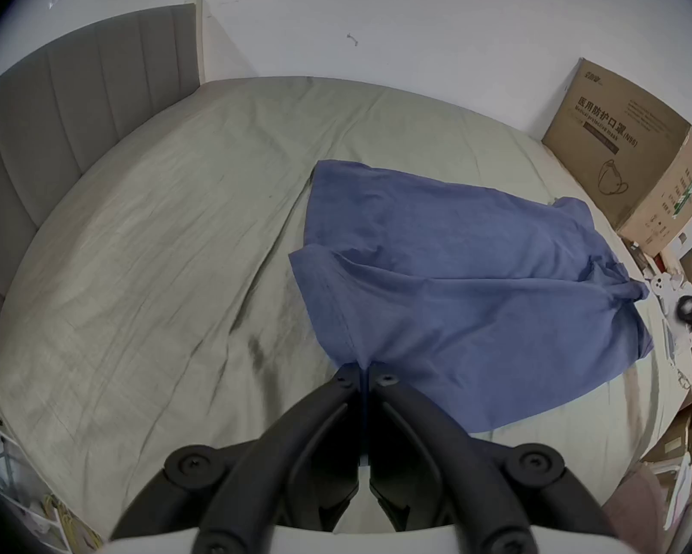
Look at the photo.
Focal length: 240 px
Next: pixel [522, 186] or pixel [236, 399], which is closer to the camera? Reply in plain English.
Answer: That's pixel [236, 399].
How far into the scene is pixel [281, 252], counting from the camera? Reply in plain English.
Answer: Looks like 9.4 inches.
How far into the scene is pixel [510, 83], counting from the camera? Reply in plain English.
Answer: The depth is 24.0 inches.
